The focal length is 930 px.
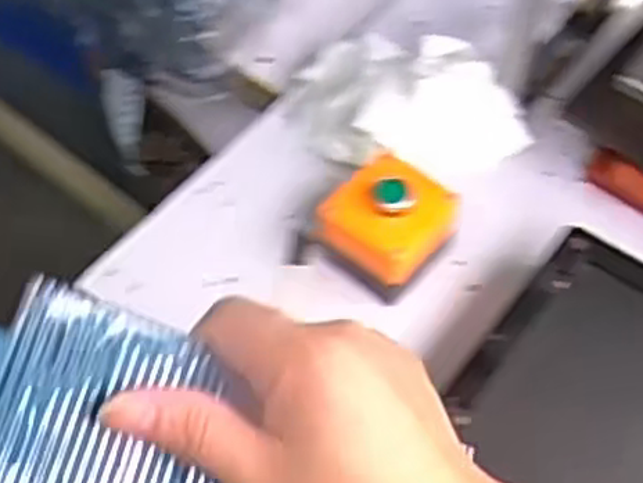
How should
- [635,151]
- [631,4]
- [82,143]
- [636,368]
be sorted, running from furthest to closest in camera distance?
[82,143]
[631,4]
[635,151]
[636,368]

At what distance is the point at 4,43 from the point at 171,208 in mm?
1051

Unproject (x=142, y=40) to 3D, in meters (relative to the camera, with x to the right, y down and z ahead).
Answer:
(-0.158, -0.175, 0.831)

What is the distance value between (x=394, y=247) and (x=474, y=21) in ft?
0.906

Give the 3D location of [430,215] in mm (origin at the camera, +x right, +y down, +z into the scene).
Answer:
(77, -18, 665)

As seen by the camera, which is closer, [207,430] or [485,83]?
[207,430]

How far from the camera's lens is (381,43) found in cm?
78.5

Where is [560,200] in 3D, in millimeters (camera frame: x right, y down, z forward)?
(193, -32, 761)

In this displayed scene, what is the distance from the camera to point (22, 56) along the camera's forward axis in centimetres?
163.7

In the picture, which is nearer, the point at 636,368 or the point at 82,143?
the point at 636,368

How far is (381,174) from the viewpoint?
676 millimetres

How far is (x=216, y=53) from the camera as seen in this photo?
2.679 ft

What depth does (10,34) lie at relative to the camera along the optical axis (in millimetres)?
1618

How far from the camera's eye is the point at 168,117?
120.1 cm

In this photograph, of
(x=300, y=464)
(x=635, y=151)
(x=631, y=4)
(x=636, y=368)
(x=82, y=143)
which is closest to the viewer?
(x=300, y=464)

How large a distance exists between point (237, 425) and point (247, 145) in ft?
1.635

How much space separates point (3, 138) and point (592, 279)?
115.0 cm

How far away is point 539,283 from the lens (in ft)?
2.079

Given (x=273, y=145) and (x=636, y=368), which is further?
(x=273, y=145)

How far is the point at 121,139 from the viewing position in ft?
3.960

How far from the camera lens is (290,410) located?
0.284 metres

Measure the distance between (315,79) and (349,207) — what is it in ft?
0.569

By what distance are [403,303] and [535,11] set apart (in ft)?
0.787
